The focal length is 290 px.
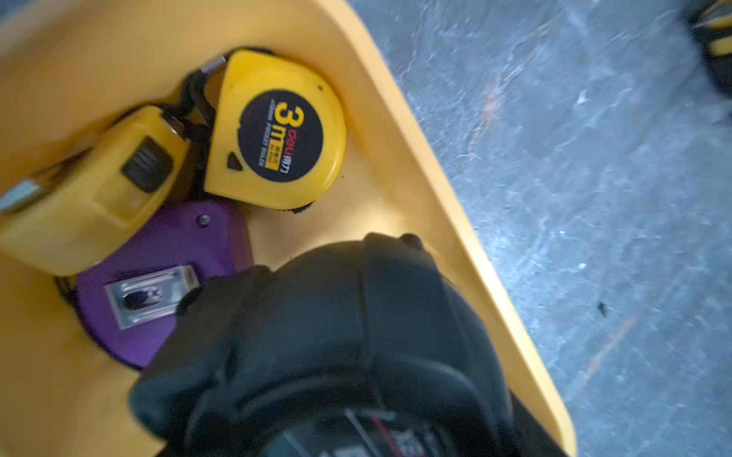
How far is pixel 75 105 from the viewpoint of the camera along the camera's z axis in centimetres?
9.5

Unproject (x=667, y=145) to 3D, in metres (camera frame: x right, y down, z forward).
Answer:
(0.185, -0.048, 0.182)

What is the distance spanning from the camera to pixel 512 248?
17.8 centimetres

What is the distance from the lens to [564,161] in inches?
6.78

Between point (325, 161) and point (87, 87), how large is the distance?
8.4 cm

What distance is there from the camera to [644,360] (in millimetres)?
213

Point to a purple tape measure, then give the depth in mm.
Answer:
(164, 271), 115 mm

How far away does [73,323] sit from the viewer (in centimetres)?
11.9

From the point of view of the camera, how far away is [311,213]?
15.1 centimetres

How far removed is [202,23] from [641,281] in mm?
280

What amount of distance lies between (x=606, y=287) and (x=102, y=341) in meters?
0.28

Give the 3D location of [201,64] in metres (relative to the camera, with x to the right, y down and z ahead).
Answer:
(-0.070, -0.065, 0.117)

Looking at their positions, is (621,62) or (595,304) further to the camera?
(595,304)

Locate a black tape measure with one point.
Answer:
(343, 347)

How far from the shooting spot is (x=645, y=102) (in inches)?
6.85

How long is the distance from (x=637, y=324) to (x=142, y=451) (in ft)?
0.96

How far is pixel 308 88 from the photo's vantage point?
116mm

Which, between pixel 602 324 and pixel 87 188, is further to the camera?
pixel 602 324

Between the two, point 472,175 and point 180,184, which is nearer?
point 180,184
